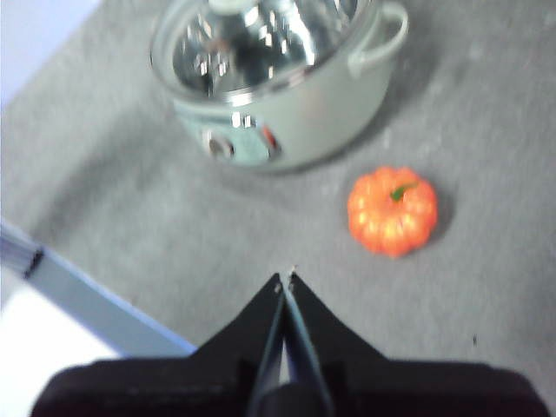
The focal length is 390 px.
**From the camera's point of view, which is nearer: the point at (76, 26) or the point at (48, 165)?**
The point at (48, 165) is the nearer one.

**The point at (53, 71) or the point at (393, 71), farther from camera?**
The point at (53, 71) is more distant.

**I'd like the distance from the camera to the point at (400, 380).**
Approximately 0.055 m.

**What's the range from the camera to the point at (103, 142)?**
I'd estimate 0.600 m.

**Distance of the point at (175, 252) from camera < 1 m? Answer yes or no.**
Yes.

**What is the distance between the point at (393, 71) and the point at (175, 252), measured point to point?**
Looks like 0.341 m.

